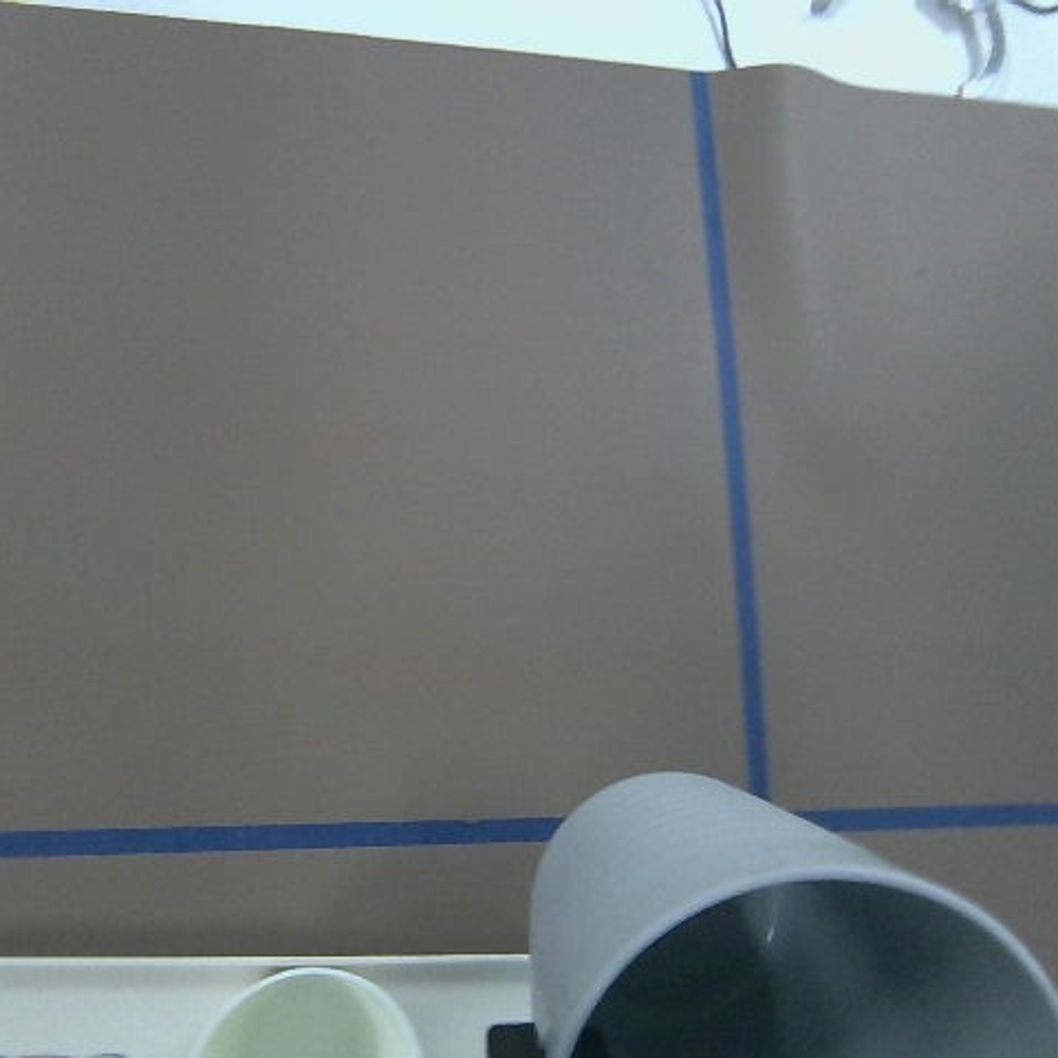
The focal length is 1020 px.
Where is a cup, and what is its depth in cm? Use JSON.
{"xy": [311, 1012], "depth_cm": 40.2}
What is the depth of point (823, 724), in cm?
47.8
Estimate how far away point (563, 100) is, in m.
0.546
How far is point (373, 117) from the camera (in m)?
0.522
